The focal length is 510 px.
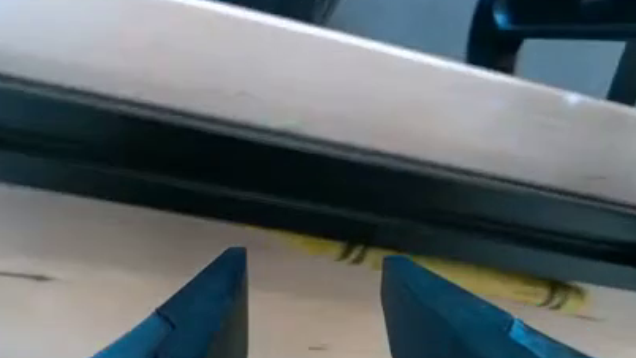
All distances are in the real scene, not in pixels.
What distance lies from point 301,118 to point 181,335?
68 mm

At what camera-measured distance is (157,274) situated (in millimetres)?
130

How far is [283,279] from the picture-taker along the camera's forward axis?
13.7 cm

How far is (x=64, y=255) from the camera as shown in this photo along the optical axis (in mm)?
124

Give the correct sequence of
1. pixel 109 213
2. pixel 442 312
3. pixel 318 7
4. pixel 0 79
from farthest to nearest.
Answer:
pixel 318 7 → pixel 109 213 → pixel 0 79 → pixel 442 312

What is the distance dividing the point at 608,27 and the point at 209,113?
0.127 metres

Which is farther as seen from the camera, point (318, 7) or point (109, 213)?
point (318, 7)

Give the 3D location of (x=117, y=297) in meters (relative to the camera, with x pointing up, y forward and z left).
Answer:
(-0.031, 0.130, 0.052)

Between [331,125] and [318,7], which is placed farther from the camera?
[318,7]

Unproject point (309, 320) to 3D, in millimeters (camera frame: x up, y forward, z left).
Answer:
(-39, 142, 3)

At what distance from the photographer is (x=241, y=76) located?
11.8cm

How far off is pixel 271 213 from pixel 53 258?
58 mm

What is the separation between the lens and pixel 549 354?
2.69 inches

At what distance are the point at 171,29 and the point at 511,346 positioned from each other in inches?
3.60

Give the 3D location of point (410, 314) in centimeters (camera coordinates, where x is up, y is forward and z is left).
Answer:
(-2.4, 9.1, -1.6)

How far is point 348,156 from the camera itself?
116 mm

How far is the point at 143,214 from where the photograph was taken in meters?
0.125

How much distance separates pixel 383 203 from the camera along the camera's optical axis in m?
0.120

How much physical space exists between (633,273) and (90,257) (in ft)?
0.449

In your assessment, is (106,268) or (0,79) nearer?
(0,79)

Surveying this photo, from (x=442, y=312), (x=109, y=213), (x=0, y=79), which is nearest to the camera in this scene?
(x=442, y=312)

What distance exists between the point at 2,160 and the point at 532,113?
126 mm

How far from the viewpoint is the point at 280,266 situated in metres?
0.136
